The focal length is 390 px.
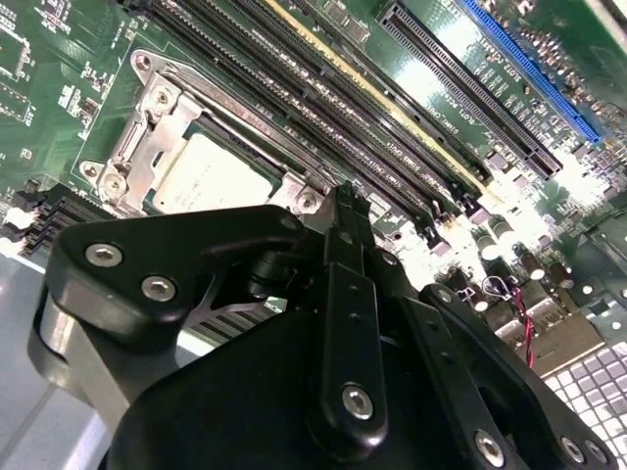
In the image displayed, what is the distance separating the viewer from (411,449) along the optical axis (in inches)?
2.61

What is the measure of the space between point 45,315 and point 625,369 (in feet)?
0.638

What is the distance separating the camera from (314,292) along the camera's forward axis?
99 millimetres

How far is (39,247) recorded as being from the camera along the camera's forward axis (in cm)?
18.2

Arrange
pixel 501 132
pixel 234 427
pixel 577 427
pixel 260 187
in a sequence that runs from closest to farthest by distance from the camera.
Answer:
pixel 234 427 → pixel 577 427 → pixel 501 132 → pixel 260 187

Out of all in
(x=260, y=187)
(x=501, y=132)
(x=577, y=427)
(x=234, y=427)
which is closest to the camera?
(x=234, y=427)

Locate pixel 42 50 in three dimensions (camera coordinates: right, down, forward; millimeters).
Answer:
(-100, -68, 143)

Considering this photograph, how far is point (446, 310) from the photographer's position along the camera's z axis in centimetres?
11.0

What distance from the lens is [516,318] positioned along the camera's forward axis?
184 millimetres

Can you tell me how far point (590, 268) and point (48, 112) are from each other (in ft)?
0.796

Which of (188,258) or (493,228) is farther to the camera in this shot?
(493,228)

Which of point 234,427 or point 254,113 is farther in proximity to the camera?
point 254,113

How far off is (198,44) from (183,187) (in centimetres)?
5.6

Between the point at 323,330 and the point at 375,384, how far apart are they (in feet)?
0.047

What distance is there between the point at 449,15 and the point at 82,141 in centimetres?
15.0

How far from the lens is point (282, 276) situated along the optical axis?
0.111m

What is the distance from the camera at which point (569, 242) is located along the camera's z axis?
0.176 meters

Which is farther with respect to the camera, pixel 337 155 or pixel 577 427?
pixel 337 155

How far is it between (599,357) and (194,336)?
19.8 centimetres

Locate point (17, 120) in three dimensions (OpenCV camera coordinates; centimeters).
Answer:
(-12.2, -4.6, 15.8)

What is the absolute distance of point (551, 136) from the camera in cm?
15.1

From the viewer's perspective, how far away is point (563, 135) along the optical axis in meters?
0.150

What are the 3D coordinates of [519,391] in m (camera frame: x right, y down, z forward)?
(0.048, 0.037, 0.088)
